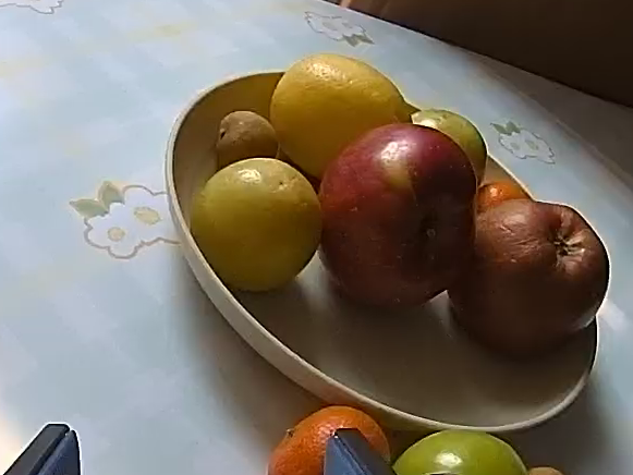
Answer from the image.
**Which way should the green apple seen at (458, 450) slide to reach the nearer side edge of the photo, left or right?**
right

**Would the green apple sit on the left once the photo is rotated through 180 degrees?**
yes

